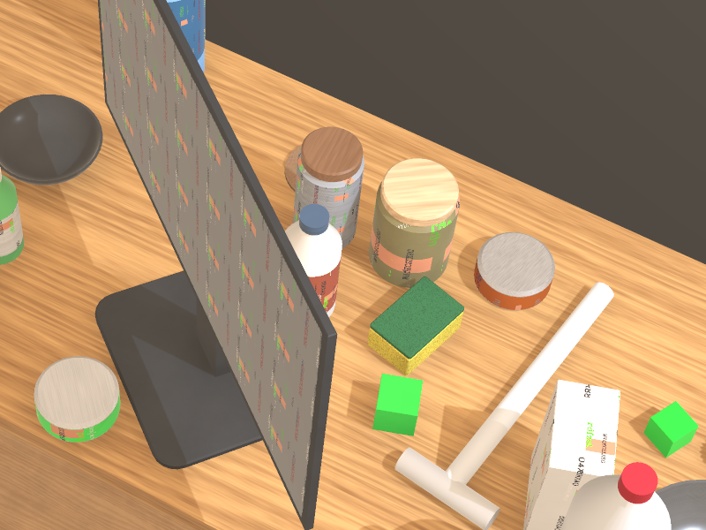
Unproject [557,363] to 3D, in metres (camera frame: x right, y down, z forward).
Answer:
(0.215, 0.104, 1.769)

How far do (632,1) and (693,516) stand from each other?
0.68 m

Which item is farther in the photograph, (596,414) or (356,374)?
(356,374)

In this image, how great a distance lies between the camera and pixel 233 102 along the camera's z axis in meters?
1.96

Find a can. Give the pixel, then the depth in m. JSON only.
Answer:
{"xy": [77, 398], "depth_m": 1.686}

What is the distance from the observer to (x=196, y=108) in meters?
1.42

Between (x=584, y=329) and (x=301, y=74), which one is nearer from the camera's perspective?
(x=584, y=329)

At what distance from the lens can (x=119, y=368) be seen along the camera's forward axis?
173.8 centimetres

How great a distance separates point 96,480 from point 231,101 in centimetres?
68.6

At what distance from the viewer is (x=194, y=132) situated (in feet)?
4.75

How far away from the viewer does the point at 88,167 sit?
73.35 inches

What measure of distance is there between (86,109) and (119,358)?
0.32 m

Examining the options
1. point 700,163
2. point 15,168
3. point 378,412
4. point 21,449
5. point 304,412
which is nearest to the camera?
point 304,412

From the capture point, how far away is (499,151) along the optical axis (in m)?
2.38

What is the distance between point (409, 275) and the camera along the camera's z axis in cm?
180.6

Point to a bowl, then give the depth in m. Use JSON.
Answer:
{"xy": [48, 139], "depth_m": 1.907}

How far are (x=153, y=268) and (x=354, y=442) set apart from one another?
0.980 feet

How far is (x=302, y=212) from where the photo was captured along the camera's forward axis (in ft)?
5.53

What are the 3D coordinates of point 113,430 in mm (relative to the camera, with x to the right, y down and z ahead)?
(-243, 168, 1708)
